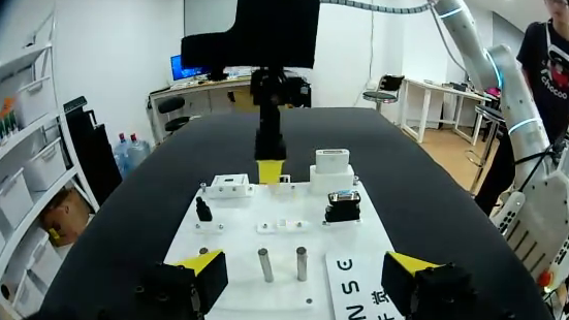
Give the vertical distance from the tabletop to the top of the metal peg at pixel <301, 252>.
approx. 5.1 cm
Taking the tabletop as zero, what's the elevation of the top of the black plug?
approx. 4.5 cm
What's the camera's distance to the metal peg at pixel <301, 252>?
approx. 16.1 cm
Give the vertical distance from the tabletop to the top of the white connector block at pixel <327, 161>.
approx. 6.2 cm
